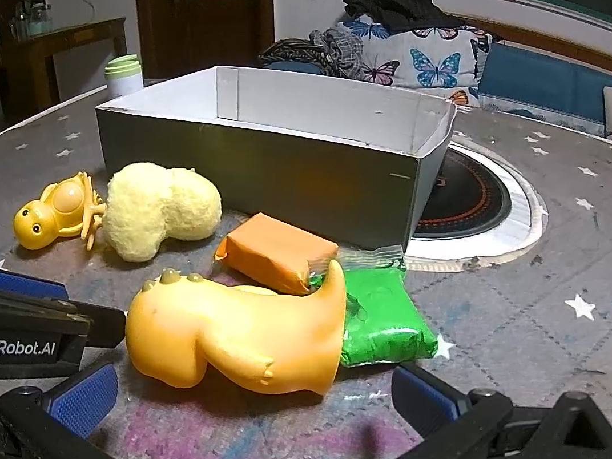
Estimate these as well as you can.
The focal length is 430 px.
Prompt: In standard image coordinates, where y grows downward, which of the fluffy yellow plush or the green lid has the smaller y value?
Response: the green lid

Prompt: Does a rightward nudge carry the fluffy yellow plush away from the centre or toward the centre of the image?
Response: toward the centre

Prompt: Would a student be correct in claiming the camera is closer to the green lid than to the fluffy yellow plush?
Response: no

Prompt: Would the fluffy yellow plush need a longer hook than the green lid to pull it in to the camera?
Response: no

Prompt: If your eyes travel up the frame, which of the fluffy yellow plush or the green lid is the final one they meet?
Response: the green lid

